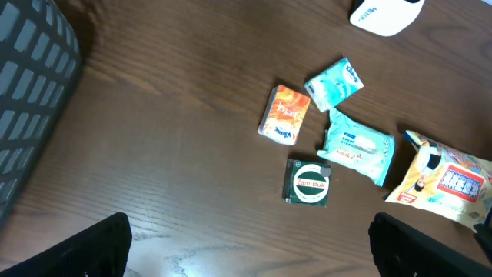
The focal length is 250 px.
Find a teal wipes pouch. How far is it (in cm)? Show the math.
Position in the image: (359, 147)
Endpoints: (325, 132), (390, 163)
Size in the image = √((390 − 325)² + (163 − 132)²) = 72 px
Actual size ≈ 11.3 cm
Distance from the camera = focal length × actual size ÷ size in the image = 250 × 11.3 ÷ 72 = 39.2 cm
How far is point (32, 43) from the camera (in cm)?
20.1
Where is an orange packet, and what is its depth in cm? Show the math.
Position in the image: (287, 105)
Endpoints: (275, 140), (293, 91)
Size in the image = √((293 − 275)² + (140 − 91)²) = 52 px
Actual size ≈ 7.4 cm
Distance from the camera = focal length × actual size ÷ size in the image = 250 × 7.4 ÷ 52 = 35.6 cm
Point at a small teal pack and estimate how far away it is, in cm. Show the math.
Position in the image: (332, 87)
Endpoints: (313, 99), (355, 72)
Size in the image = √((355 − 313)² + (99 − 72)²) = 50 px
Actual size ≈ 7.6 cm
Distance from the camera = focal length × actual size ÷ size in the image = 250 × 7.6 ÷ 50 = 38.0 cm
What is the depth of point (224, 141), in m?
0.359
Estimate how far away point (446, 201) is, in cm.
39.2
